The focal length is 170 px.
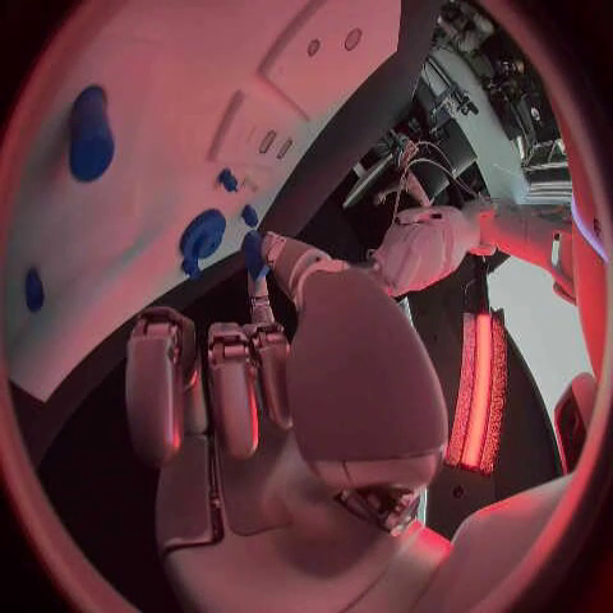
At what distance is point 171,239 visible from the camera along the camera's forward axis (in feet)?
0.473

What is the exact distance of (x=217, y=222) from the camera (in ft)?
0.582

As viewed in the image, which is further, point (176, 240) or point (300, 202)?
point (300, 202)

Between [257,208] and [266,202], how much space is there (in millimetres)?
20

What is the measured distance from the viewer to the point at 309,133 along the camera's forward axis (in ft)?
0.609

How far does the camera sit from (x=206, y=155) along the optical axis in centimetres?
10.7

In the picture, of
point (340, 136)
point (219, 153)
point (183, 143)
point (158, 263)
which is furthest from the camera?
point (340, 136)

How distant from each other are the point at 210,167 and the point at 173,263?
4.24 inches

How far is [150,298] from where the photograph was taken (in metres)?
0.170

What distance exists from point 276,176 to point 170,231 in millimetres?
161

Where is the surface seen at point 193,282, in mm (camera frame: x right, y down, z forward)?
(-191, -34, 270)

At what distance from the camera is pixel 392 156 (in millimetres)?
1093

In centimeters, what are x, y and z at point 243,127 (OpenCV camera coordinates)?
(-4.7, -11.7, 10.6)

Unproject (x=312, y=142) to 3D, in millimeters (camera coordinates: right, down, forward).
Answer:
(16, -198, 214)

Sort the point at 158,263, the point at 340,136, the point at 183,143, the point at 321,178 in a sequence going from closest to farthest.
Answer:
the point at 183,143 < the point at 158,263 < the point at 340,136 < the point at 321,178

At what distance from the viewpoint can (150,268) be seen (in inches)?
5.51

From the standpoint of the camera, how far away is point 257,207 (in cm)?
25.7

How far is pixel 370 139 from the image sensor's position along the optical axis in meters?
0.390

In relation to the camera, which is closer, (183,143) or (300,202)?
(183,143)

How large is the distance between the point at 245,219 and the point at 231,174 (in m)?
0.088

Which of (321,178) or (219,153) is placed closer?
(219,153)

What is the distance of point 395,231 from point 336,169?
26.6 cm

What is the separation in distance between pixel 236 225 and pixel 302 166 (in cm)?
13.7
